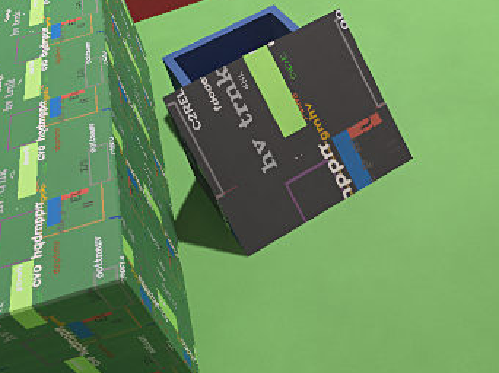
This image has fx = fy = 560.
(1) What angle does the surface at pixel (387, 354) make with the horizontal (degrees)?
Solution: 0
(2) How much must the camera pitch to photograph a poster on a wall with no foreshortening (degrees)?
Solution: 52
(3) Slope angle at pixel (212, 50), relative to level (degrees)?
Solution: 89
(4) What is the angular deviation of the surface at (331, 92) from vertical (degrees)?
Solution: 44
